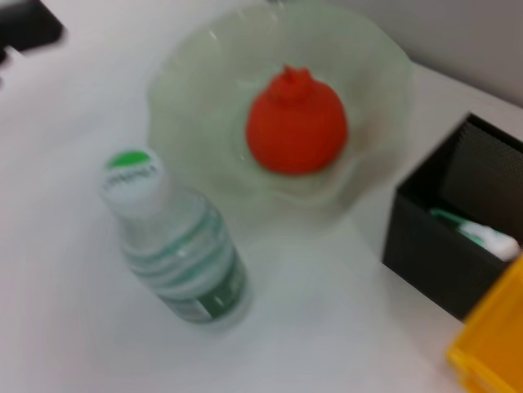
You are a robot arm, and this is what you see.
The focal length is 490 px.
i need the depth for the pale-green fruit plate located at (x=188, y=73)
Roughly 455 mm
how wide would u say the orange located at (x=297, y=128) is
Roughly 79 mm
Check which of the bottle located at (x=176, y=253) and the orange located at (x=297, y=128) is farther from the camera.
The orange
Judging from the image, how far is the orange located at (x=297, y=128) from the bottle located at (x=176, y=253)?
Roughly 152 mm
